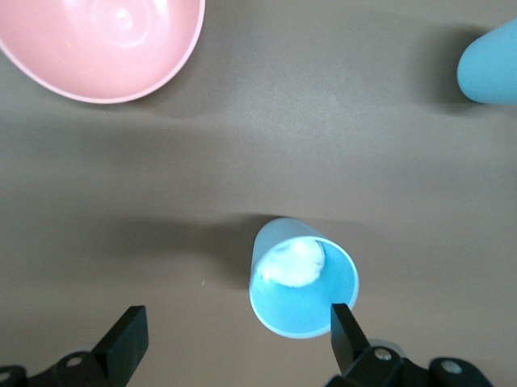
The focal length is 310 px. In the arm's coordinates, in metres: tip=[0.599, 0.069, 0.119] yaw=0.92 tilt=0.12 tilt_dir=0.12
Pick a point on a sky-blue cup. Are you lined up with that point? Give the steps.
Sky-blue cup: pixel (292, 305)
Where the gripper would land: (235, 234)
Offset right in the picture ≈ 0.043 m
Offset up in the picture ≈ -0.045 m
Picture right, in the arm's axes = (cos(yaw), sin(yaw)) = (cos(0.92), sin(0.92)) = (0.606, 0.796)
Picture up, in the arm's axes = (-sin(yaw), cos(yaw)) = (-0.796, 0.606)
Move = offset right × picture right + offset up × picture up = 0.043 × (0.606, 0.796) + (-0.045) × (-0.796, 0.606) = (0.062, 0.007) m
Target = tip + move = (0.599, 0.069) + (0.062, 0.007) = (0.661, 0.076) m
Distance to move = √(0.062² + 0.007²) = 0.062 m
Lined up (within 0.02 m)? 0.062 ≥ 0.02, so no
